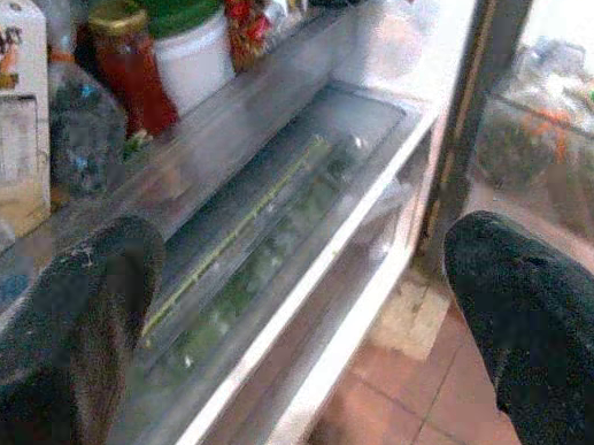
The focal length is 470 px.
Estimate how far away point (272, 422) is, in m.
0.567
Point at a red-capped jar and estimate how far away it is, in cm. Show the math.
Position in the image: (117, 21)
Edges: (110, 0), (151, 133)
Apparent size = sqrt((151 - 110)^2 + (133 - 0)^2) = 139 px
Physical size ≈ 9.0 cm
Depth = focal length * physical size / apparent size = 470 * 9.0 / 139 = 30.4 cm
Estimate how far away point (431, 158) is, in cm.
59.0
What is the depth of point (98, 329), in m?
0.068
